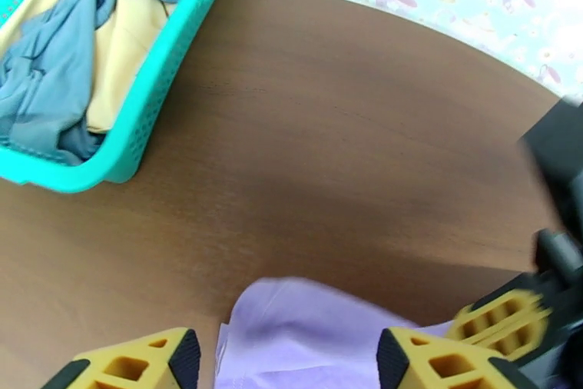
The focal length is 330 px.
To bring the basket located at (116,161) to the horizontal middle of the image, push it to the right.
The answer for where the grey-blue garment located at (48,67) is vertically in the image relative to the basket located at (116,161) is up.
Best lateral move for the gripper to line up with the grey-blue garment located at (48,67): left.
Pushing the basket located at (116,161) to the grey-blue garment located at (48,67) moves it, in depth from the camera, farther
